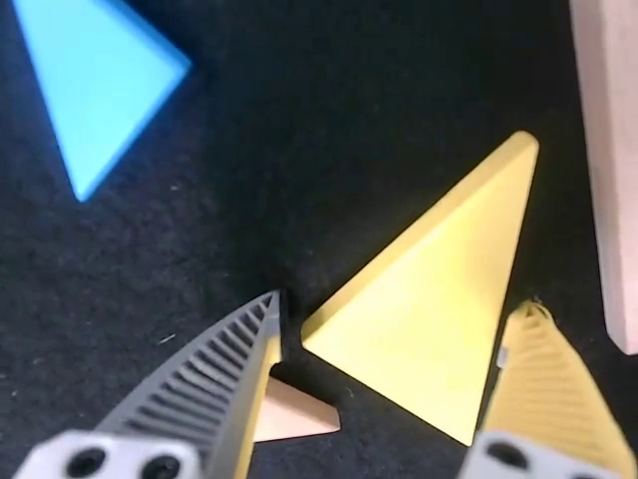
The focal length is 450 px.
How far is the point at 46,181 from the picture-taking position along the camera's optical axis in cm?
8.5

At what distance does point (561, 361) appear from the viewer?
0.095 metres

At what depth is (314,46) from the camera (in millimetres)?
76

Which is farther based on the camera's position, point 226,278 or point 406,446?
point 406,446

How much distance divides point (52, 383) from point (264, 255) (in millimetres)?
66

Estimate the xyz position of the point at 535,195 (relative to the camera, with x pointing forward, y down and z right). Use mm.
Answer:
(95, -8, 48)

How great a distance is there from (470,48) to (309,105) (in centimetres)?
2.9

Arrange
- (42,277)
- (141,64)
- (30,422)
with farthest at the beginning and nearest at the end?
(30,422) → (42,277) → (141,64)

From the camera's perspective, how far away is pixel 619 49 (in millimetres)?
78

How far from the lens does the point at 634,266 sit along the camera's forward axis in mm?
102

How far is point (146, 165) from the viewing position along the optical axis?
85mm

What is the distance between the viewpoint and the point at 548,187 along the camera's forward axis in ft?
0.310

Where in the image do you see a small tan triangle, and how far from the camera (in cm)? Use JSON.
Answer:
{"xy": [289, 415], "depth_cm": 12.0}

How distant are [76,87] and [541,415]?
9.8 cm

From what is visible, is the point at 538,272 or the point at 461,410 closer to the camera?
the point at 538,272

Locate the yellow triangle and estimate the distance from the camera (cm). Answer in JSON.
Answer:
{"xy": [429, 329], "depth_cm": 10.9}

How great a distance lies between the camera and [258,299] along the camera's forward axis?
0.341 ft

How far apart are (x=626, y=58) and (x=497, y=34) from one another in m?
0.023

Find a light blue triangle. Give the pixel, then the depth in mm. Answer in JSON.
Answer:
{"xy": [94, 76], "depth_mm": 71}

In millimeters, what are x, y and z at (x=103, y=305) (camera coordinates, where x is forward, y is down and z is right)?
(102, 16, -46)
